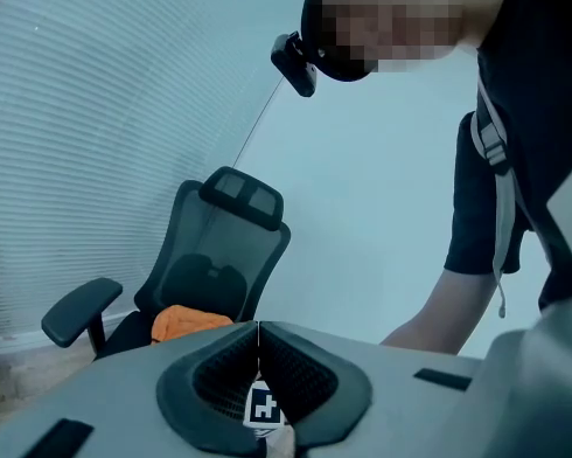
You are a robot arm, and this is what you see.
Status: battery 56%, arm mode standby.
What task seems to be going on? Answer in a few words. Unclear; perhaps handling or testing a gripper.
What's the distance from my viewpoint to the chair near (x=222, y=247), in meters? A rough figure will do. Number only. 0.68
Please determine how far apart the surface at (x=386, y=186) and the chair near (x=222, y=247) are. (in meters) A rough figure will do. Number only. 0.83
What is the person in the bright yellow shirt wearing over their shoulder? A strap, but the shirt is dark.
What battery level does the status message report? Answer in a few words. 56%
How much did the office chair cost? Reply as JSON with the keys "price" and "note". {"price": null, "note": "The photo can't show what the chair cost."}
